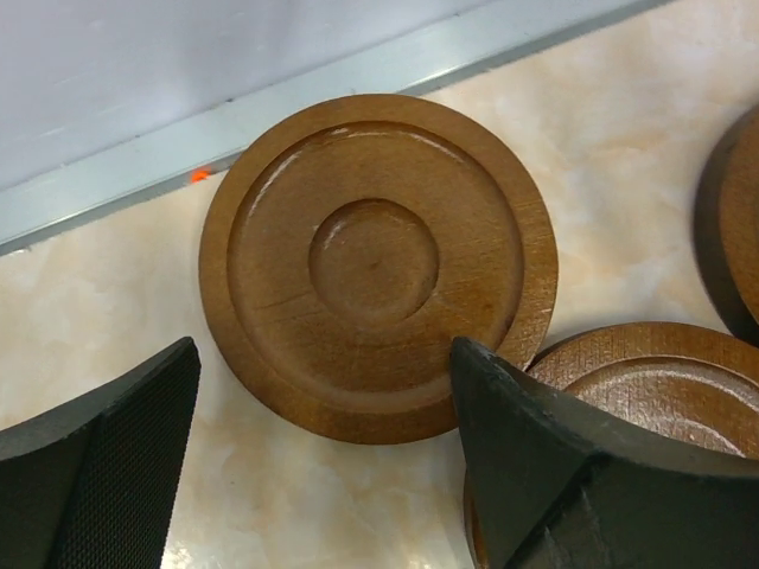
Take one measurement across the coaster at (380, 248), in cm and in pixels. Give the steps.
Actual size: about 10.9 cm
Edge pixels: (242, 381), (509, 149)
Size in pixels = sqrt((509 - 242)^2 + (381 - 149)^2) = 354 px
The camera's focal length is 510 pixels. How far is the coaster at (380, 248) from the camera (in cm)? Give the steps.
Distance from the camera = focal length * actual size / size in pixels = 510 * 10.9 / 354 = 15.7 cm
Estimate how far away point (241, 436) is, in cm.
16.0
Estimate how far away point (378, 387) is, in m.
0.153
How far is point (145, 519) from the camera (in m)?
0.103
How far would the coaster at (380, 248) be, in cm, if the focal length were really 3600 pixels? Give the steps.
Distance from the camera = focal length * actual size / size in pixels = 3600 * 10.9 / 354 = 110.8 cm
